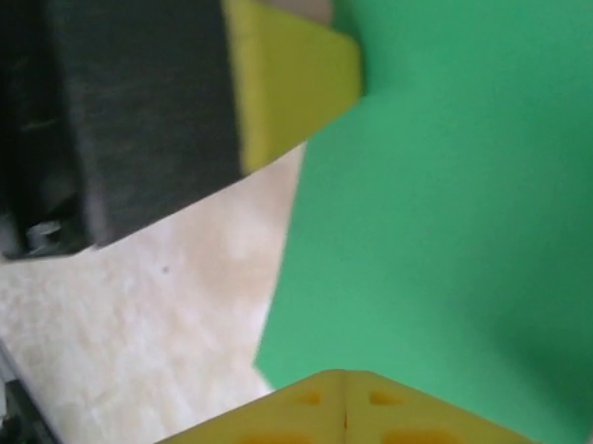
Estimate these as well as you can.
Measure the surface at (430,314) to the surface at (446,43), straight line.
6.1 centimeters

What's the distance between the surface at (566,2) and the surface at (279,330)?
12.1 centimeters

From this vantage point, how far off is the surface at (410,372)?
12.8 centimeters

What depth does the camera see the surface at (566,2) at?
8.8 centimeters

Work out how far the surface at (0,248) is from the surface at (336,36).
8.1 centimeters

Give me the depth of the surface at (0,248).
10.7 centimeters

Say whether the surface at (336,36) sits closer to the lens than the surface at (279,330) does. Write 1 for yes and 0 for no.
1

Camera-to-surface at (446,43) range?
10.9 centimeters

